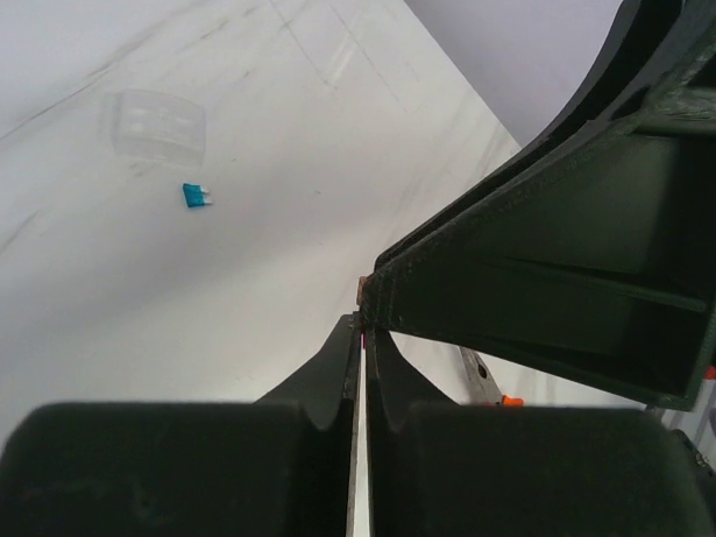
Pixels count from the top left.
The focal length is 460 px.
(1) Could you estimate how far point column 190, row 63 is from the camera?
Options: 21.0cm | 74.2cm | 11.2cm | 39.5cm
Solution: 39.5cm
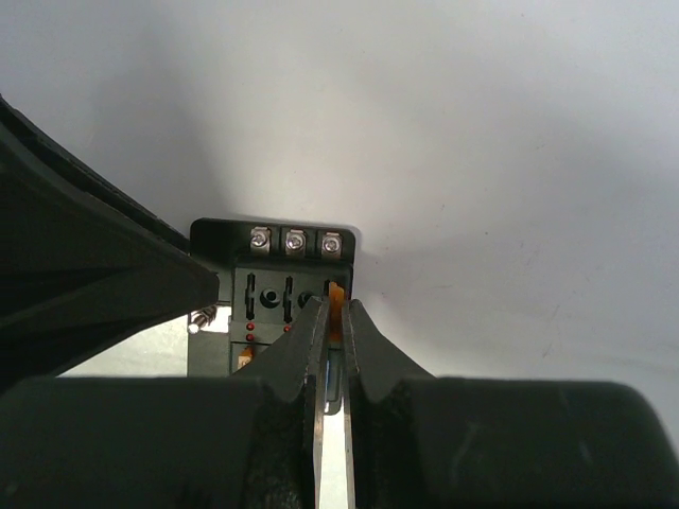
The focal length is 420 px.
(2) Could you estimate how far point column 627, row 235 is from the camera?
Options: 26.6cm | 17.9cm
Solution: 17.9cm
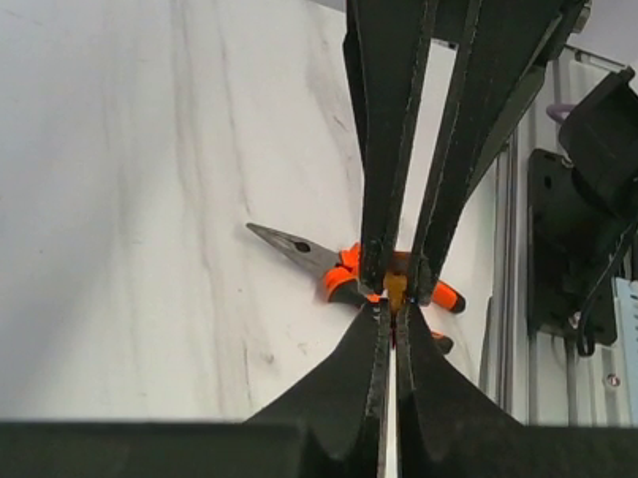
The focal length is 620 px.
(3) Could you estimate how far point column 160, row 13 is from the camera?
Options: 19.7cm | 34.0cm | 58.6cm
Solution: 58.6cm
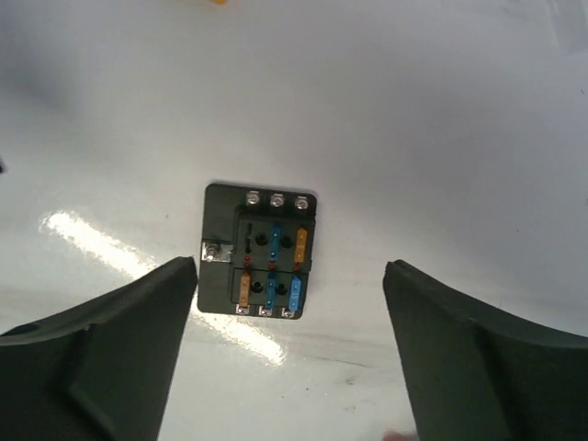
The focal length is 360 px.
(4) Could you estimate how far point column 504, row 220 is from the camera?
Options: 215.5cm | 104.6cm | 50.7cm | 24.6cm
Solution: 24.6cm
